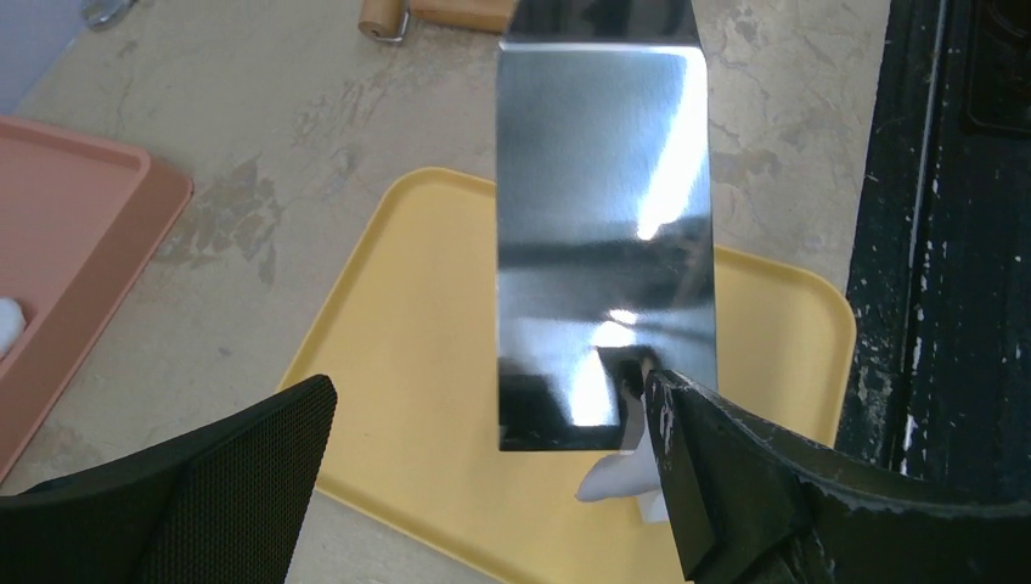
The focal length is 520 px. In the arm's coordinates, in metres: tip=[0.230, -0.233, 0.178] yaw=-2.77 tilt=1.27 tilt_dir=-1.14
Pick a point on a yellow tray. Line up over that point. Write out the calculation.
Yellow tray: at (399, 341)
Spot straight below the gripper: (506, 396)
Offset right in the image: about -0.099 m
Offset up in the image: about 0.072 m
Image right, in the arm's axes = (cos(yaw), sin(yaw)) = (cos(-2.77), sin(-2.77)) = (-0.932, -0.363)
Image up, in the arm's axes = (-sin(yaw), cos(yaw)) = (0.363, -0.932)
Move = offset right * image right + offset up * image up = -0.099 * (-0.932, -0.363) + 0.072 * (0.363, -0.932) = (0.118, -0.031) m
Goal = tip + move = (0.230, -0.233) + (0.118, -0.031) = (0.348, -0.264) m
Distance to move = sqrt(0.118^2 + (-0.031)^2) = 0.122 m
Lined up before the move (within 0.02 m)? 0.122 >= 0.02, so no
